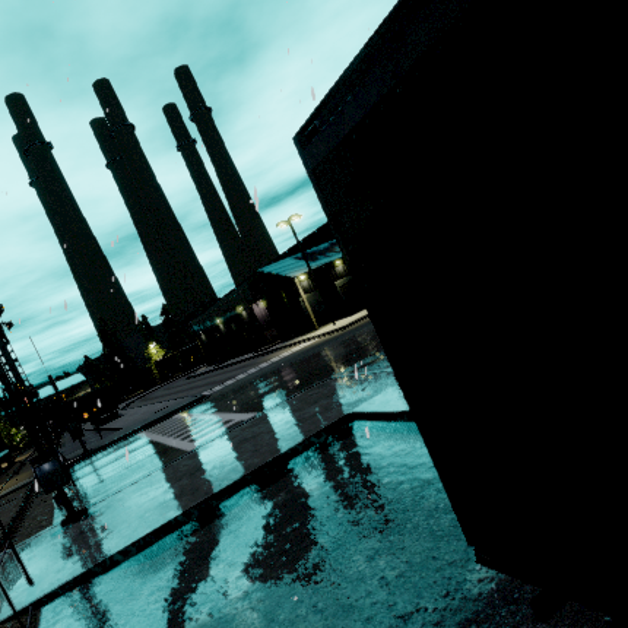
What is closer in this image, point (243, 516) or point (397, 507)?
point (397, 507)

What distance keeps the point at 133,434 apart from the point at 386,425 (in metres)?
21.4

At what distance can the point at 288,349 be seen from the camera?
40.2 meters

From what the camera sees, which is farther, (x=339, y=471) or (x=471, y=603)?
(x=339, y=471)

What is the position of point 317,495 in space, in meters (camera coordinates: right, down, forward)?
(0.05, 3.20, 7.87)

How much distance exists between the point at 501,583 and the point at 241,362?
4782 cm

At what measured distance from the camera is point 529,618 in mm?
3776

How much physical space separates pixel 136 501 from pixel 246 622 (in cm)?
661

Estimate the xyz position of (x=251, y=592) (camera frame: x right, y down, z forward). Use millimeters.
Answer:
(-799, 3595, 5607)

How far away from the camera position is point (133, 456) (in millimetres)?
19128

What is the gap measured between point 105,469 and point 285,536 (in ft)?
49.5

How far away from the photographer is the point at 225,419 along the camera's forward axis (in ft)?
60.3

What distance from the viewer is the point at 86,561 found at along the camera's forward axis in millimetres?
7806

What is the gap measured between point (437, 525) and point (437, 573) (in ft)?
2.99

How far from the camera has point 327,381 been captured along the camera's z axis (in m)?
15.5

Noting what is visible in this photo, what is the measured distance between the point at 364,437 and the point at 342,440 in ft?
2.07

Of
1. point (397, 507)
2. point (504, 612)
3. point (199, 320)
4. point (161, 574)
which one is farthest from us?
point (199, 320)

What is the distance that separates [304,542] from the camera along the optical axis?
6.42 m

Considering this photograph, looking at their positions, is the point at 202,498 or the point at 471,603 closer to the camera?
the point at 471,603

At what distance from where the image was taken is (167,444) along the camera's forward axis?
18.4 meters

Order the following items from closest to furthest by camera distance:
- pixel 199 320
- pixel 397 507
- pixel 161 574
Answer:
pixel 397 507, pixel 161 574, pixel 199 320

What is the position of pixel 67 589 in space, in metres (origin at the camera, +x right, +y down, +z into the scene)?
(-4.21, 4.74, 7.21)

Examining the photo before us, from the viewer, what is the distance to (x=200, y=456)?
12438 mm
